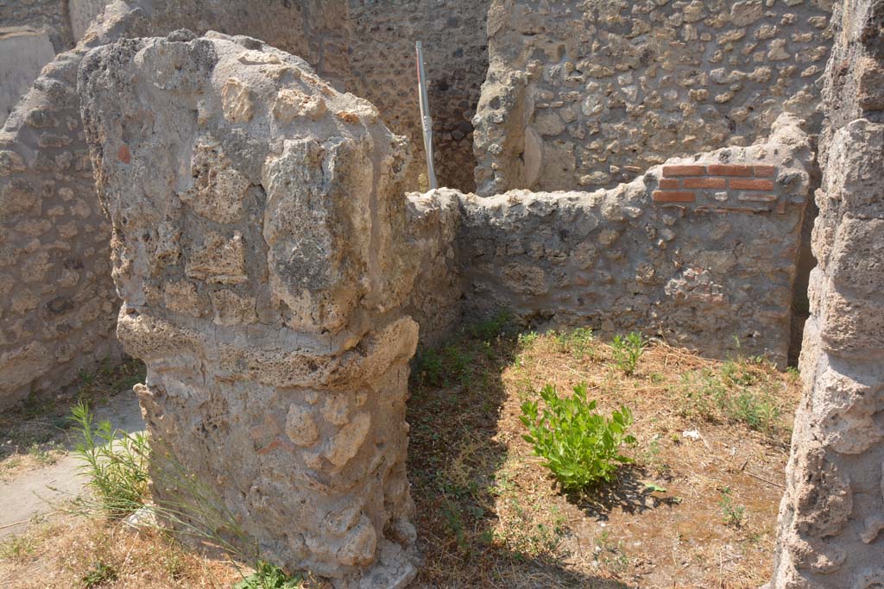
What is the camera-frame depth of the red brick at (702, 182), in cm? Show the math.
Edge pixels: (683, 182), (726, 183)
True span across the view ≈ 29.4 cm
Span in pixels = √((726 - 683)² + (183 - 182)²) = 43 px
Focal length ≈ 660 px
Depth = focal length · true span / span in pixels = 660 · 29.4 / 43 = 451.3 cm
